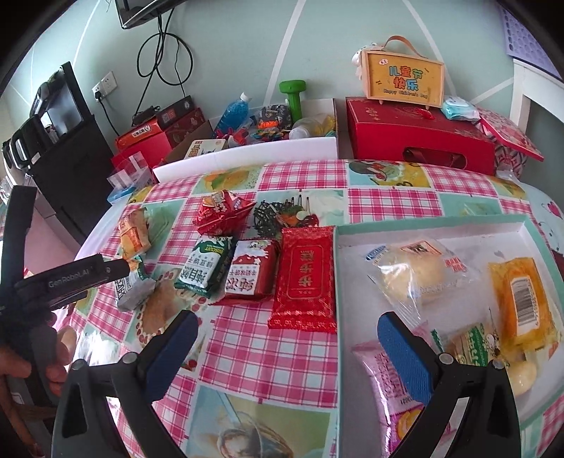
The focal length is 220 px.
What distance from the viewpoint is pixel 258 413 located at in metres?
0.14

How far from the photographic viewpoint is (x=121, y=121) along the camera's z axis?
589 millimetres

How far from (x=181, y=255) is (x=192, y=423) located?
0.20 meters

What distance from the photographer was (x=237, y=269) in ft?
0.67

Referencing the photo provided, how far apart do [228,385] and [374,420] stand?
0.408 feet

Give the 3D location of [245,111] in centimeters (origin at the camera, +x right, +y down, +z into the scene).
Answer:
(-11.2, -38.5, 51.3)

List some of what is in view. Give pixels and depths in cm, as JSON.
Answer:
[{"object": "green dumbbell", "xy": [293, 95], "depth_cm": 47.4}, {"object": "yellow gift box", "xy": [404, 79], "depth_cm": 33.4}, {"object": "green biscuit packet", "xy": [204, 268], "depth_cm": 21.1}, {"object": "white tray", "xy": [423, 226], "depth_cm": 19.4}, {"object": "red flat packet", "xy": [305, 278], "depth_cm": 19.8}]

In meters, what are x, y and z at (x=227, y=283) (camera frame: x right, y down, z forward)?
(-0.054, 0.033, 0.196)

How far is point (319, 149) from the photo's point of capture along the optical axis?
0.33m

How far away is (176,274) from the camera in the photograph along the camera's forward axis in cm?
24.5

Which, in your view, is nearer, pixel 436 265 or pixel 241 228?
pixel 436 265

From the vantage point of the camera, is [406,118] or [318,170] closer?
[318,170]

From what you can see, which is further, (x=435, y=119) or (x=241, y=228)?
(x=435, y=119)

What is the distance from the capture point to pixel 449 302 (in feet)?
0.51

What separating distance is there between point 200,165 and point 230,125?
0.791ft

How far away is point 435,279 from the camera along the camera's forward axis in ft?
0.43

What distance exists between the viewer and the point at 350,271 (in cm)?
20.1

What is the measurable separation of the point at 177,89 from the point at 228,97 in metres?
0.19
